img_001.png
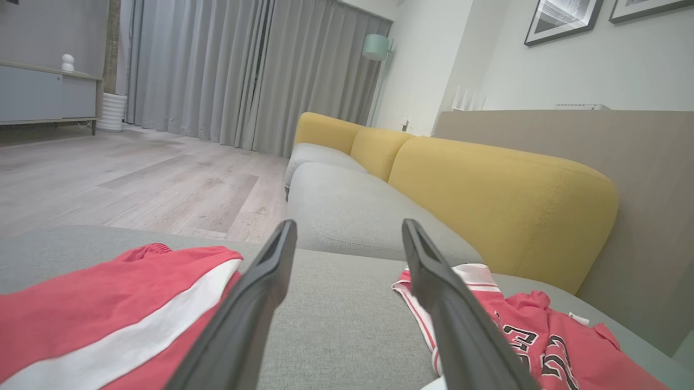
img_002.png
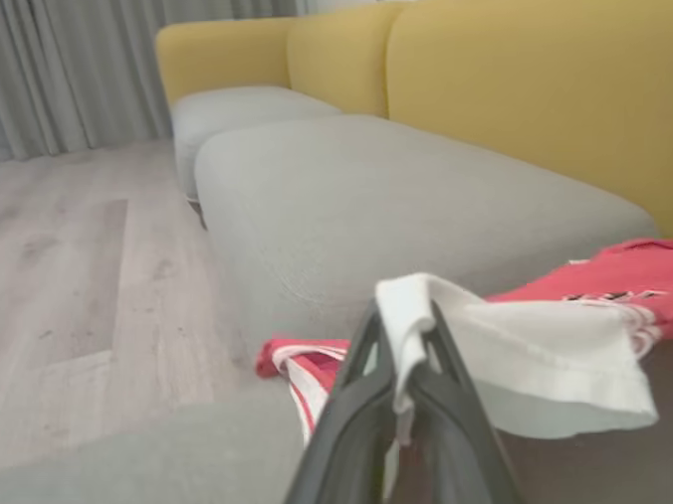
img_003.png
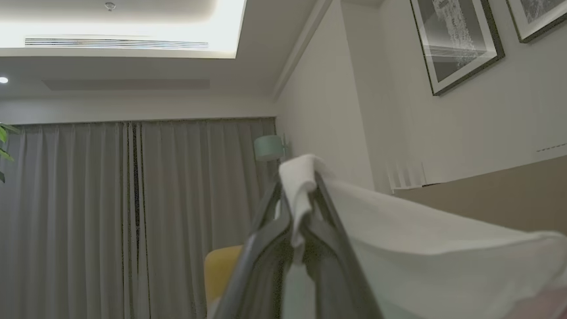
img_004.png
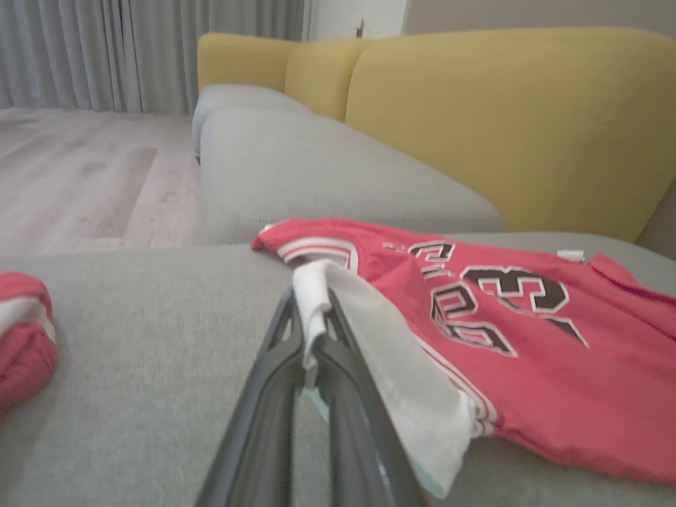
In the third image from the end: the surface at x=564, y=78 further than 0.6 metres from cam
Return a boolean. True
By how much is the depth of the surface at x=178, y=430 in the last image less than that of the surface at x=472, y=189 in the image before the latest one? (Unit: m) 1.002
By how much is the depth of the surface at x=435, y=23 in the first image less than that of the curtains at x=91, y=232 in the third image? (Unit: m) 0.847
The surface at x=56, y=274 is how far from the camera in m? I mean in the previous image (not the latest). 2.891
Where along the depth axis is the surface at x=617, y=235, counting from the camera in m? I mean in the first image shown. 0.777
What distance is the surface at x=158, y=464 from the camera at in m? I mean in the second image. 0.283
